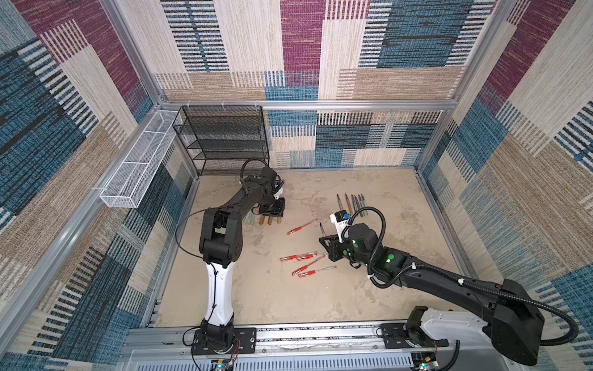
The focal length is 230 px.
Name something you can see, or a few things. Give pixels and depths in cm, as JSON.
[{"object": "white wire mesh basket", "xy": [125, 187], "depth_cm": 71.3}, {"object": "red gel pen", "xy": [297, 257], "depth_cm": 92.1}, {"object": "red gel pen diagonal", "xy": [303, 267], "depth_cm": 89.7}]
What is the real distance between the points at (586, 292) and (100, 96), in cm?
135.2
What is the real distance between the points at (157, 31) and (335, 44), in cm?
58.6
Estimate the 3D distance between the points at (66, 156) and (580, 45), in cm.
124.3
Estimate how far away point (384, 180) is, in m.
1.188
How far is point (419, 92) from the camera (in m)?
0.947
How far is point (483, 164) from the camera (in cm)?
83.4
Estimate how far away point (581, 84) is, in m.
0.541
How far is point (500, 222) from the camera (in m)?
0.772
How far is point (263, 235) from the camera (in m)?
0.993
